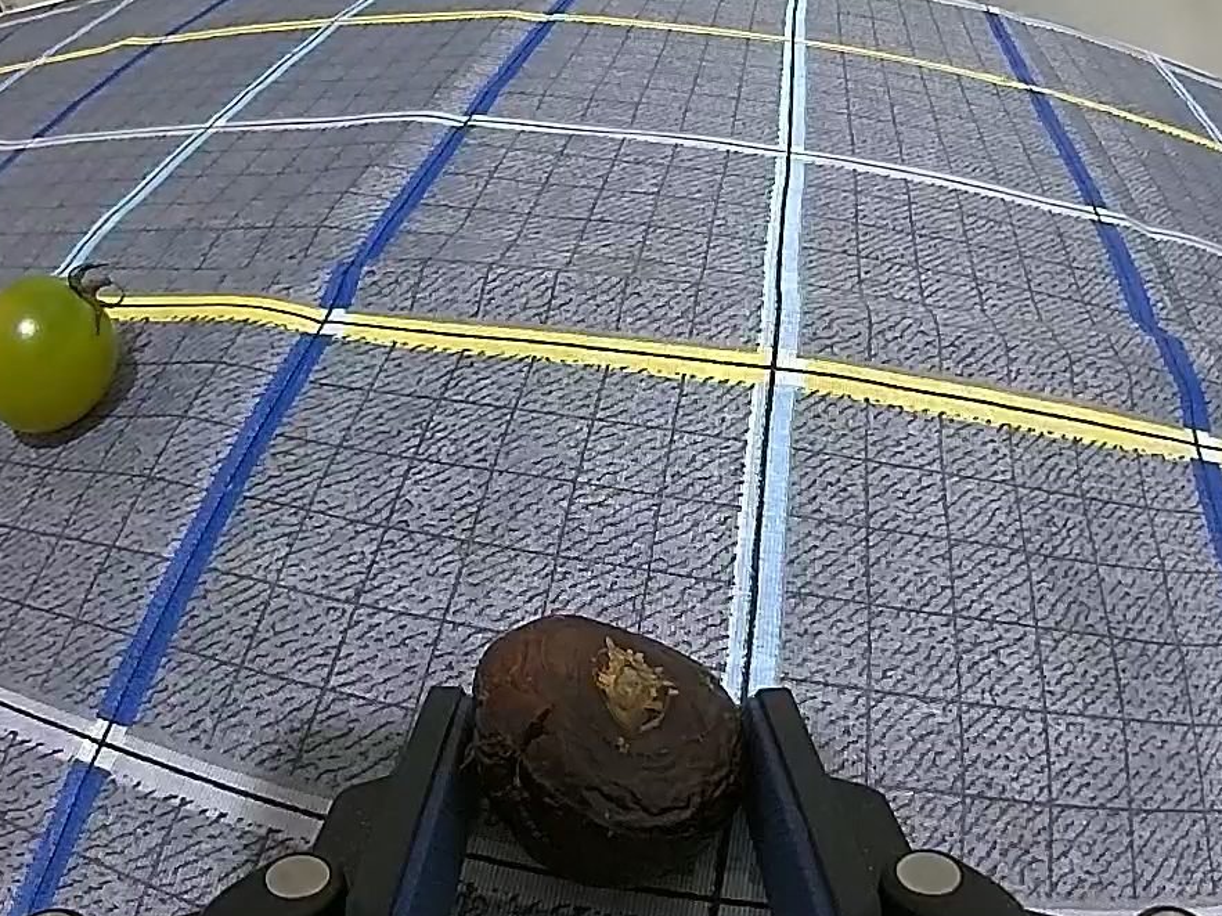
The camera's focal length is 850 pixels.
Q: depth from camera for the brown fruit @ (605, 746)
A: 4.0 inches
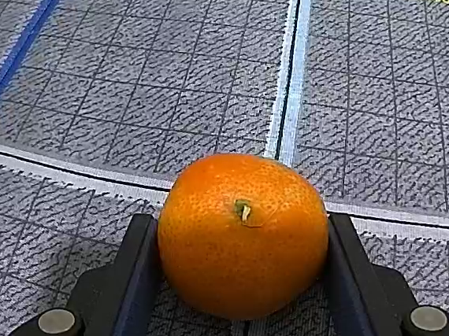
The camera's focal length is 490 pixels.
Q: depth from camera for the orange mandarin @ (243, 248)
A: 3.8 inches
